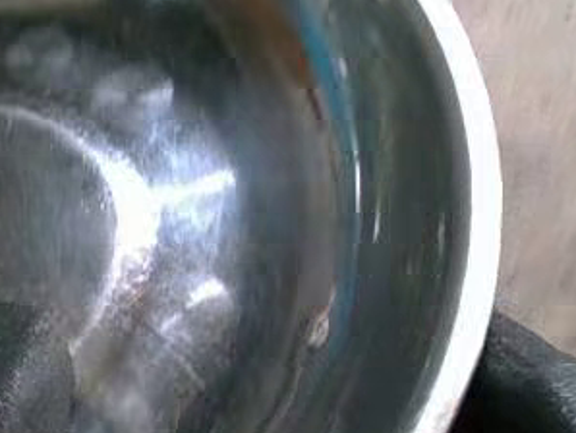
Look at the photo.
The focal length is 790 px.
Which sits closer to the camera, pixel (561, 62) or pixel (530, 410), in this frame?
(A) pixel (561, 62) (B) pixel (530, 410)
(B)
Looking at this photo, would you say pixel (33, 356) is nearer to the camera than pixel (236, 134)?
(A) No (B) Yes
(B)
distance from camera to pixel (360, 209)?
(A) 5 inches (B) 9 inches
(A)
